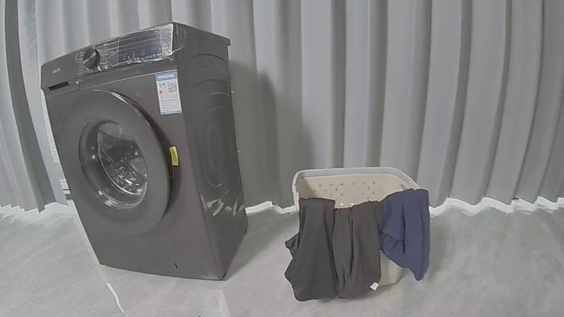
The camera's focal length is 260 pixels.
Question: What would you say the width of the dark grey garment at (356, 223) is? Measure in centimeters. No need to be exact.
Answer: 13

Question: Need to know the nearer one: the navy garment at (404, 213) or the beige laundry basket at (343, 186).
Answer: navy garment

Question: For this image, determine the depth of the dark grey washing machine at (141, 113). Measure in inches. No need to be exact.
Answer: 24

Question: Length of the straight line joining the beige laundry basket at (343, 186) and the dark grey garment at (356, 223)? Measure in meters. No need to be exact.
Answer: 0.28

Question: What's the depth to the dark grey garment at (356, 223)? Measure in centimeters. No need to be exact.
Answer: 69

